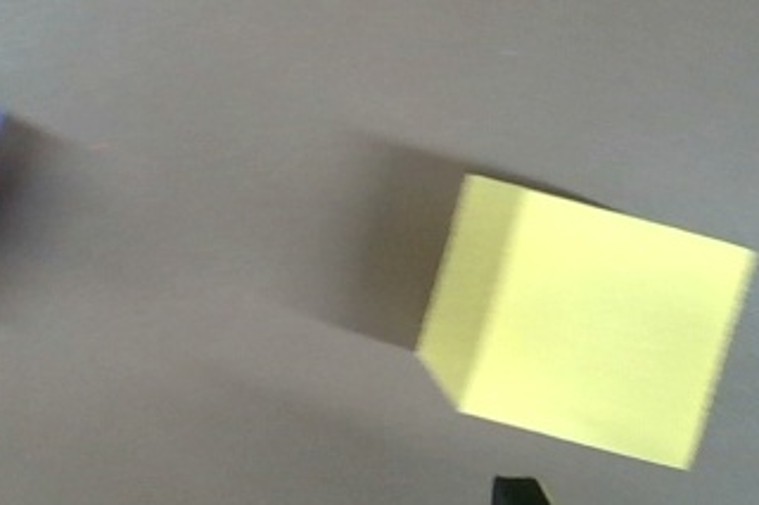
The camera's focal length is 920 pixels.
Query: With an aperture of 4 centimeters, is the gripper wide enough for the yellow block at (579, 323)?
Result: No.
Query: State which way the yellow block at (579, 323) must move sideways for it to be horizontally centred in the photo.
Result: Left.
